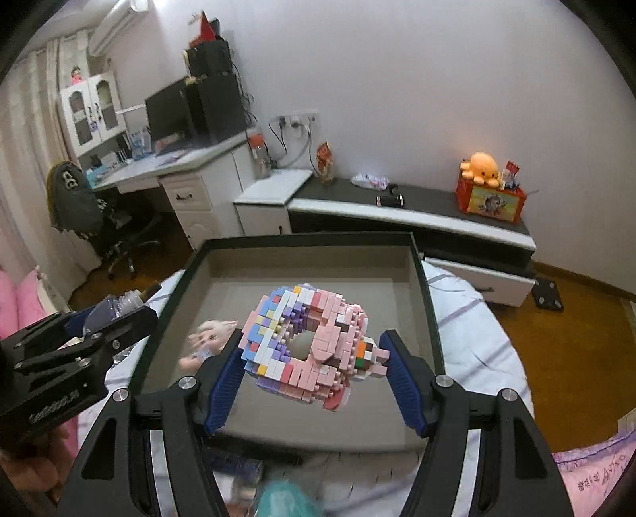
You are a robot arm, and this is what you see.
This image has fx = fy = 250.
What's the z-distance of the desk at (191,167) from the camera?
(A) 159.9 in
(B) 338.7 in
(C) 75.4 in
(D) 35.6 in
D
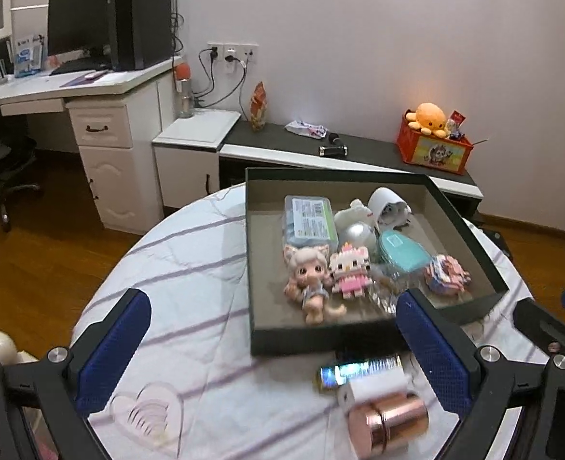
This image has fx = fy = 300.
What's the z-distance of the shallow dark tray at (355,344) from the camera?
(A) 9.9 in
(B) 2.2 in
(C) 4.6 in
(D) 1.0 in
A
